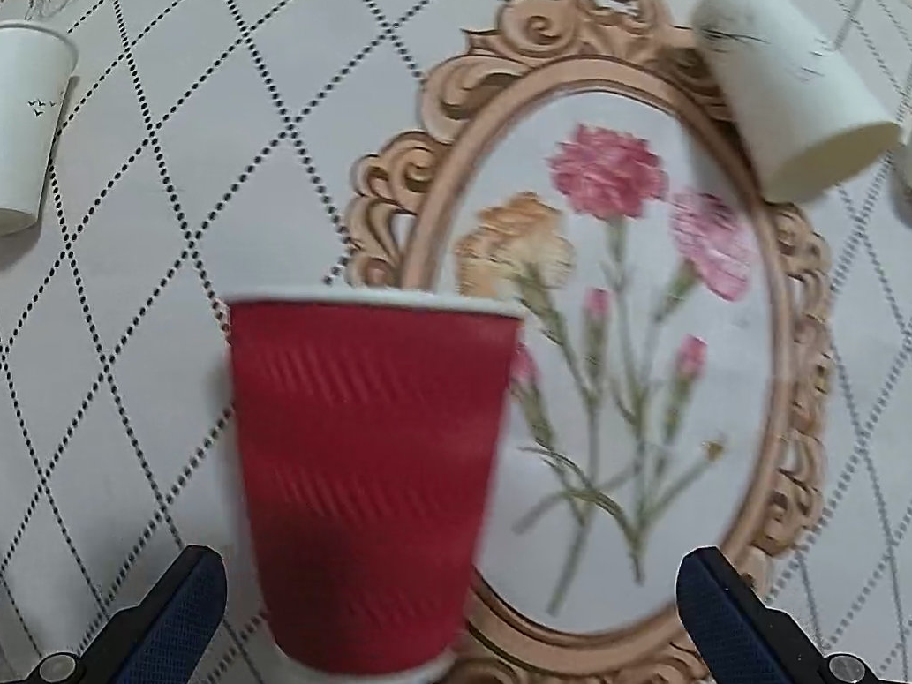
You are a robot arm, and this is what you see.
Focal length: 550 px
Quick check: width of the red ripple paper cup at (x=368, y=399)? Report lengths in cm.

6.4 cm.

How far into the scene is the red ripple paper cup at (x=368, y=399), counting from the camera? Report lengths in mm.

120 mm.

